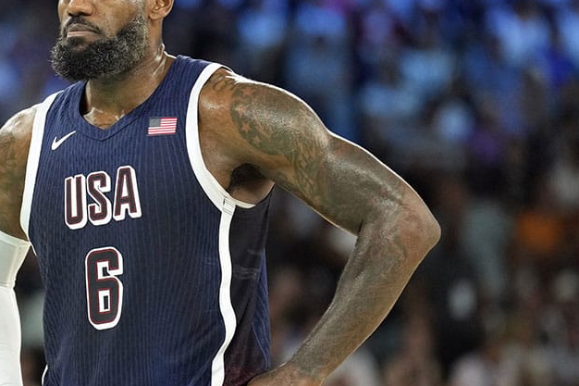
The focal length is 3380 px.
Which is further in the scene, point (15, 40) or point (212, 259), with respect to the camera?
point (15, 40)

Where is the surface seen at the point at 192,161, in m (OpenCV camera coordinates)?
(-0.25, -0.08, 8.83)

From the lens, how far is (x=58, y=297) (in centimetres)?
911

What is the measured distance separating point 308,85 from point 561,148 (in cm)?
268

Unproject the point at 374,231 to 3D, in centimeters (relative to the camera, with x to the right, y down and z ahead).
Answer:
(22, 10, 860)

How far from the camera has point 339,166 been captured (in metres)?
8.66

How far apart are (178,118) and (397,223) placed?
2.52ft

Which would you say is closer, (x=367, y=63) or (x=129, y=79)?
(x=129, y=79)

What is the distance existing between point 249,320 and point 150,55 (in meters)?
0.80

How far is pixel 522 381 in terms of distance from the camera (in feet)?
94.3

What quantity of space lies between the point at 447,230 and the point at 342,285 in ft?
73.0

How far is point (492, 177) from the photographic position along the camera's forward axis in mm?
32693

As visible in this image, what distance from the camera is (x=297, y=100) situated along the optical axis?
882 cm

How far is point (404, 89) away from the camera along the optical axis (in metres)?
34.0

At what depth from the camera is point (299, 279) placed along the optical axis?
28.7 metres

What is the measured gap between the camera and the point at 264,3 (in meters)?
34.5

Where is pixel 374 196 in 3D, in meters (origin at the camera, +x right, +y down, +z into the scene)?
(0.22, 0.01, 8.62)

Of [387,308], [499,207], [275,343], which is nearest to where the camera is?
[387,308]

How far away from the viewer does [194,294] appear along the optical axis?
8801 mm

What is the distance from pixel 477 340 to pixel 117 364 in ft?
68.5

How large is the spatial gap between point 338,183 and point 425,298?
69.9 ft

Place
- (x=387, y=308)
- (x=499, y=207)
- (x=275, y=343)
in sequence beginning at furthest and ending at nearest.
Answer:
(x=499, y=207) > (x=275, y=343) > (x=387, y=308)

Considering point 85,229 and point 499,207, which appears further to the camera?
point 499,207
